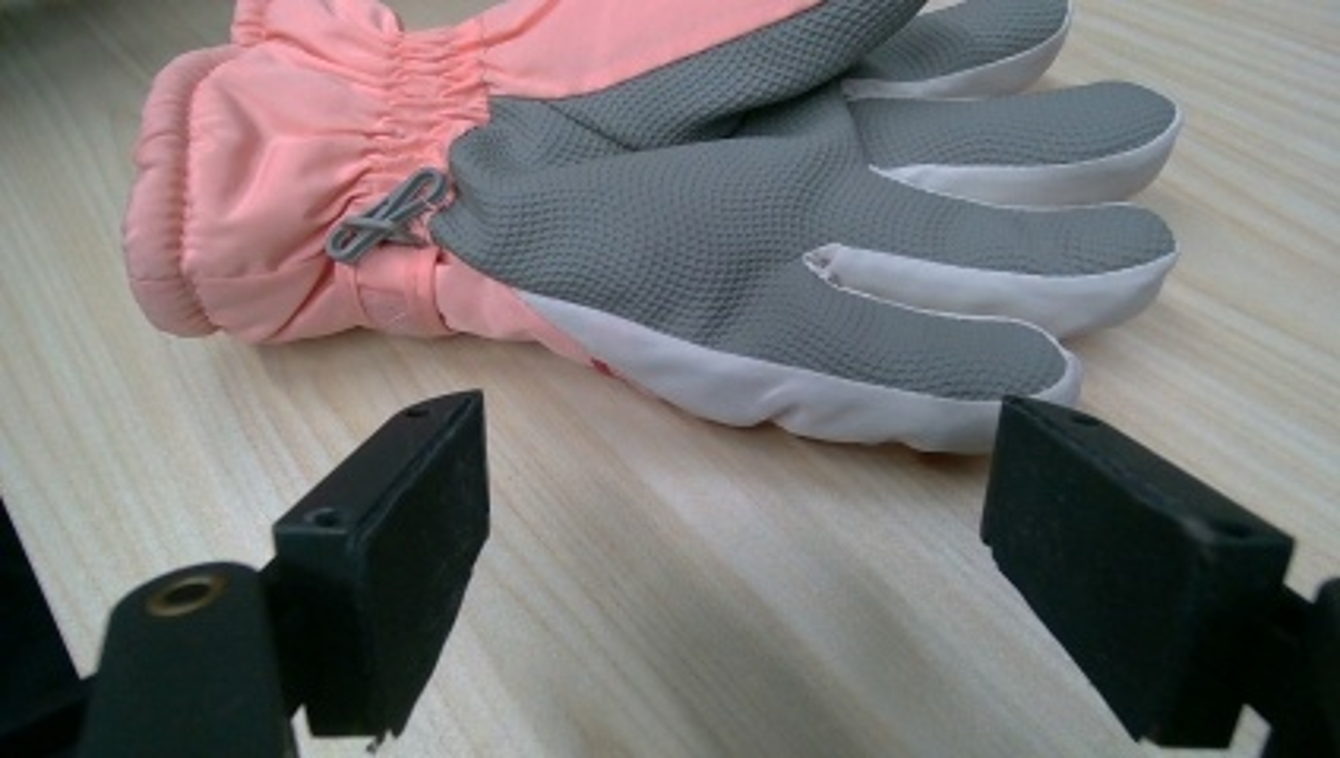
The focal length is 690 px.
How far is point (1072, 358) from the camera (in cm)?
12.2
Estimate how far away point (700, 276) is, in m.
0.13
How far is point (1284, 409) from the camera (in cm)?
13.8
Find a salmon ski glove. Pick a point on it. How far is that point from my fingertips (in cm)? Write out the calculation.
Where the fingertips would meet: at (723, 418), depth: about 11.2 cm
Salmon ski glove: at (718, 194), depth: about 12.9 cm
Ahead = object depth - fingertip depth = 12.9 - 11.2 = 1.7 cm
Right of the fingertips: about 0.1 cm
Down from the fingertips: about -4.1 cm
Total distance = sqrt(ahead^2 + right^2 + down^2) = sqrt(1.7^2 + 0.1^2 + (-4.1)^2) = 4.4 cm
